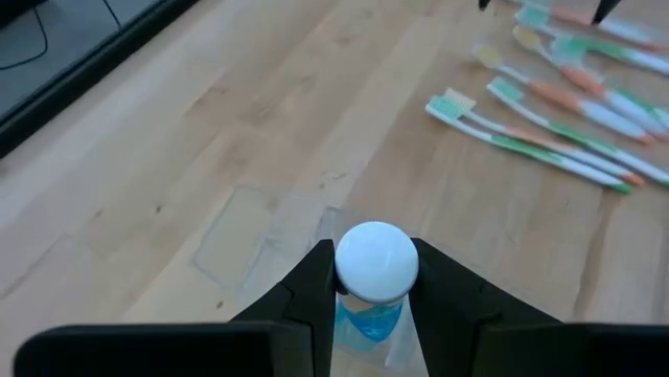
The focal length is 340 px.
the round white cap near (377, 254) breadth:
0.9 in
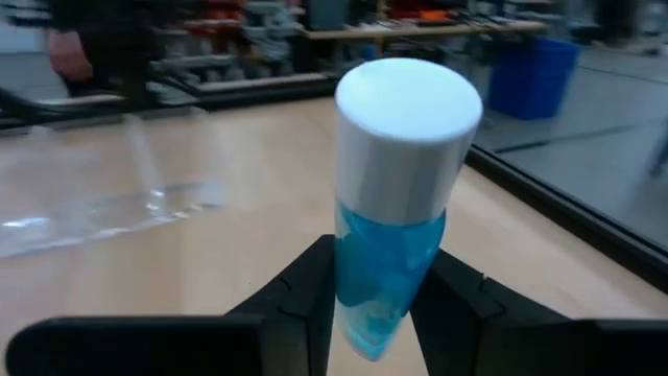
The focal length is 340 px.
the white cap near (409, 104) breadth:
0.9 in
